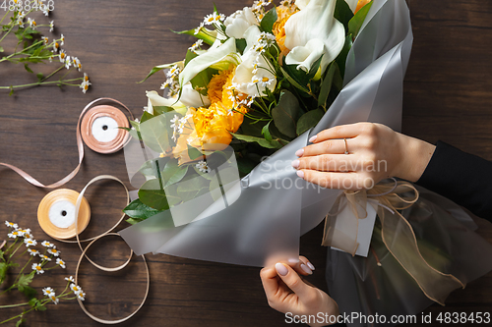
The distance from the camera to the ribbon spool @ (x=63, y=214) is 58.9 cm.
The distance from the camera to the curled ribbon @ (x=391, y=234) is 47.2 cm.
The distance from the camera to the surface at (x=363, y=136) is 35.2 cm.
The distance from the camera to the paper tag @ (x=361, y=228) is 46.8 cm.
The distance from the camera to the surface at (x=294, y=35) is 35.3 cm.
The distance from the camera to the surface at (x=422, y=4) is 57.2 cm.
